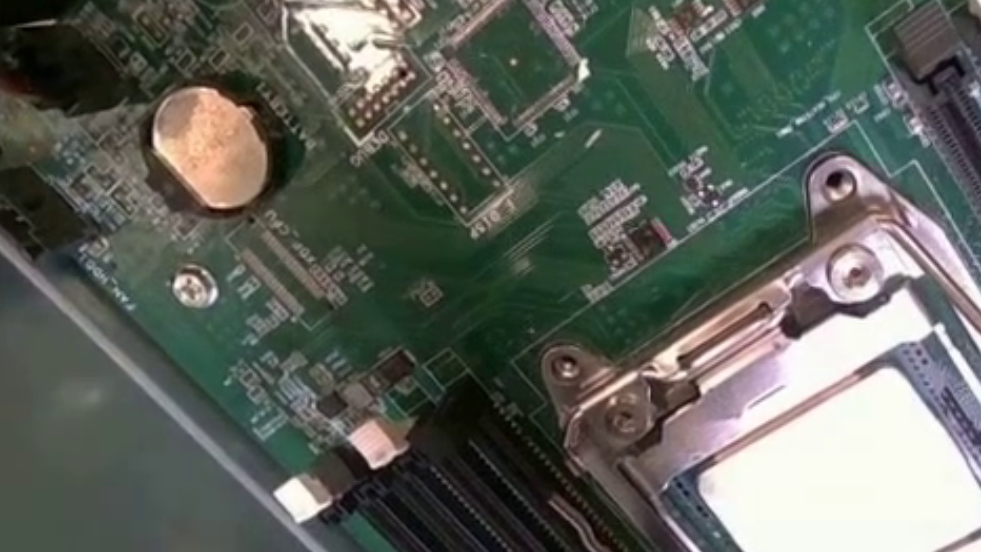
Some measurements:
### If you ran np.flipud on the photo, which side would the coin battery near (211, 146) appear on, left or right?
Left.

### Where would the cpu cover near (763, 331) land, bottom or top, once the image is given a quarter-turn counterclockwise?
Top.

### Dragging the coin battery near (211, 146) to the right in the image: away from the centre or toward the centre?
Toward the centre.

